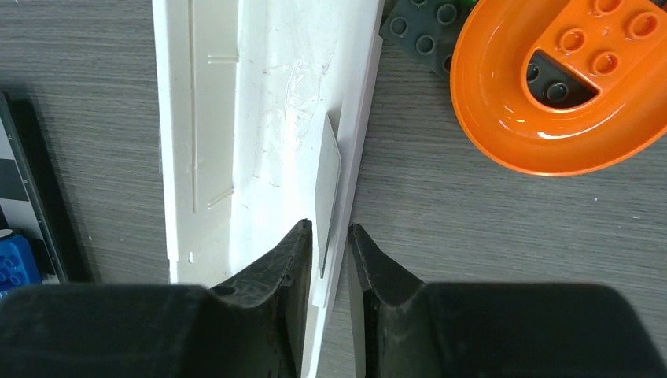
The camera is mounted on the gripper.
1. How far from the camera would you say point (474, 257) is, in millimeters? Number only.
214
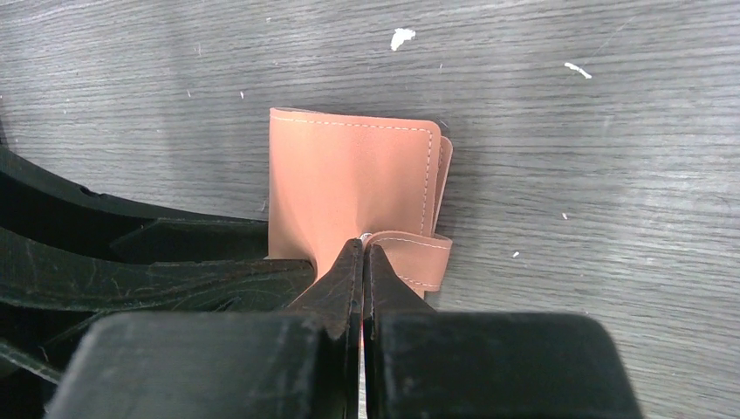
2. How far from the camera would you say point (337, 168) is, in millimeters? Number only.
156
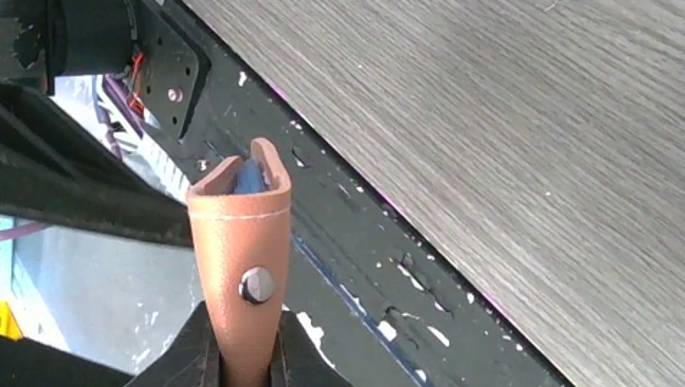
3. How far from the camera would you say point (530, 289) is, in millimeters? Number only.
280
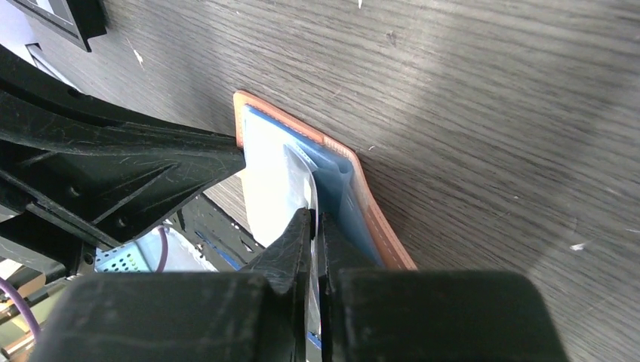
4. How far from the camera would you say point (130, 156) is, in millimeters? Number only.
152
